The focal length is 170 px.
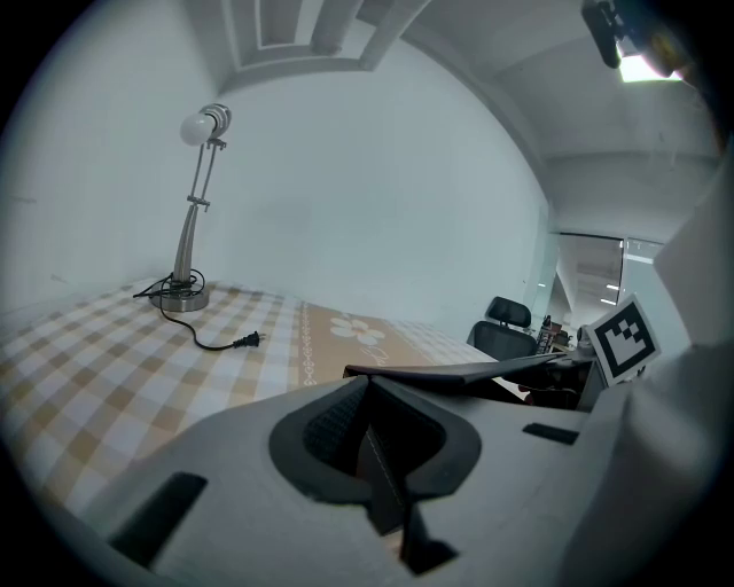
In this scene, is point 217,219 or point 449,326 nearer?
point 217,219

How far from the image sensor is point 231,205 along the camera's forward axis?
17.48 inches

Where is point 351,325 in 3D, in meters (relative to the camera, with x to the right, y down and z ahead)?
(-0.050, 0.105, 0.551)

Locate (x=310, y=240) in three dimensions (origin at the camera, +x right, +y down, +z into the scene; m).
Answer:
(-0.196, -0.182, 0.569)

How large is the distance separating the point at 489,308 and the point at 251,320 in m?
1.351

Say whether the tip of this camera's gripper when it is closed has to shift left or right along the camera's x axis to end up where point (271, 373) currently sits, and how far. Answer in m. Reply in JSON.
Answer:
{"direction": "left", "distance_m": 0.154}

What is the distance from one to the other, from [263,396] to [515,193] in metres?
1.780

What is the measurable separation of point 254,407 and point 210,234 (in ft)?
2.122

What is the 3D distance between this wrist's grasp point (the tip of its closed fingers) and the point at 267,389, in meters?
0.185

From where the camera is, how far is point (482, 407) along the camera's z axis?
0.200 feet

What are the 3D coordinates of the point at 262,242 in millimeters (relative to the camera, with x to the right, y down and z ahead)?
(-348, -167, 511)

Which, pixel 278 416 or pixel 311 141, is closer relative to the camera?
pixel 278 416

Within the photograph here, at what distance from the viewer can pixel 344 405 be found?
0.077 metres

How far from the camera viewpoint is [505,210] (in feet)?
3.141

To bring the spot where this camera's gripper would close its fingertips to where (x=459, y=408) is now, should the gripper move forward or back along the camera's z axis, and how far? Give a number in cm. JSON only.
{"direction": "back", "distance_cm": 4.6}

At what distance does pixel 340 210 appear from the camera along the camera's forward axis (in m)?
0.583

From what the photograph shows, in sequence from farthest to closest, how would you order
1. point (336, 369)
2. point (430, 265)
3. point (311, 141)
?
point (430, 265)
point (311, 141)
point (336, 369)

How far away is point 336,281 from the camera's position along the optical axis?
637 millimetres

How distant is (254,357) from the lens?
0.818 ft

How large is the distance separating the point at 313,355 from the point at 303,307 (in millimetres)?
289

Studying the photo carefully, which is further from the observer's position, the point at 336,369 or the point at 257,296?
the point at 257,296

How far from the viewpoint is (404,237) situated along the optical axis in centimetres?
70.2

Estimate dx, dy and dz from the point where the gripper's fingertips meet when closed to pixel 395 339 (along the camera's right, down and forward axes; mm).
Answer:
(80, 95, 413)

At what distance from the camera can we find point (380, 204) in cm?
63.1

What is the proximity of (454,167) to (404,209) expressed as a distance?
42.8 cm

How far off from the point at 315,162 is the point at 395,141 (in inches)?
14.09

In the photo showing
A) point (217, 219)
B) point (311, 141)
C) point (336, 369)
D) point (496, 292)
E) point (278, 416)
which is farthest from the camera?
point (496, 292)
